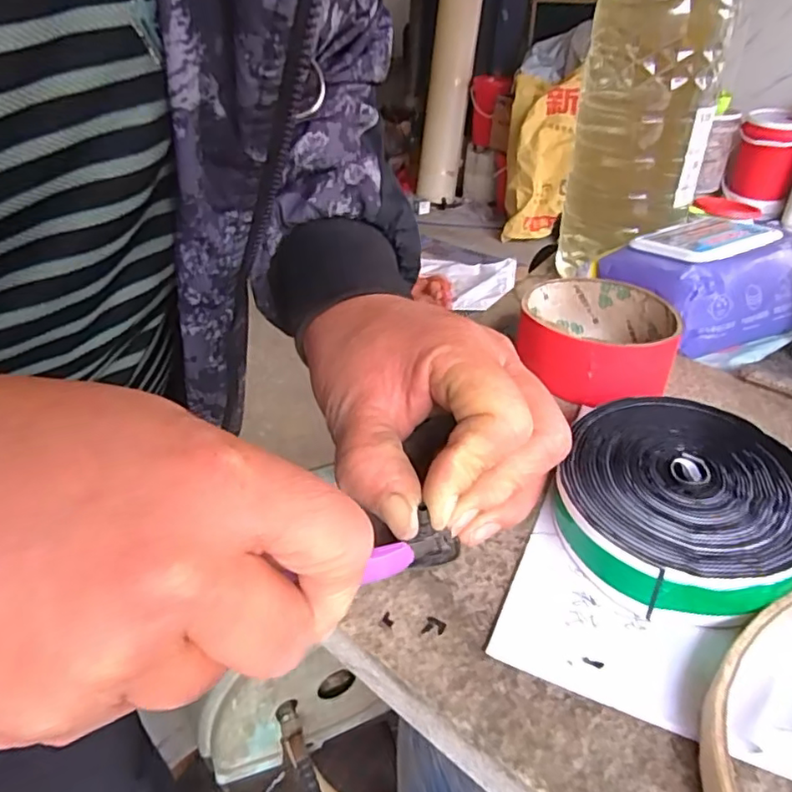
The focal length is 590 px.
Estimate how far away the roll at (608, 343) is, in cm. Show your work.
Edge pixels: (515, 343), (680, 343)
True span: about 9.0 cm
Apparent span = 680 - 515 = 165 px
Distance = focal length * true span / apparent span = 590 * 9.0 / 165 = 32.2 cm
